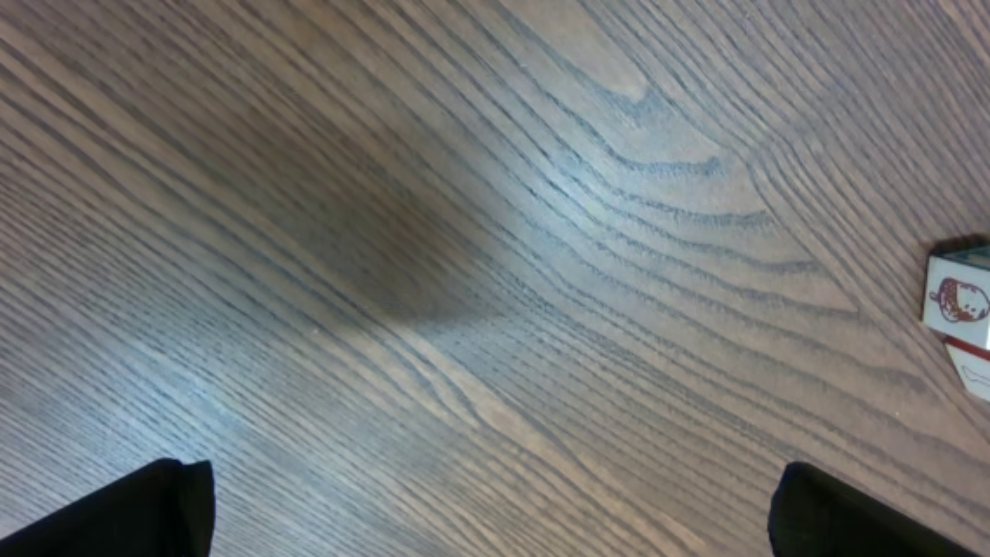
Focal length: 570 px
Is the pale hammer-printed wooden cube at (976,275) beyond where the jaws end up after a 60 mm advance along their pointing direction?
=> yes
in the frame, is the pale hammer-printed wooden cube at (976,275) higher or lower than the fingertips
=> higher
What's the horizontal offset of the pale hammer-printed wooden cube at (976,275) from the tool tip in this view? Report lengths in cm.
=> 19.1 cm right
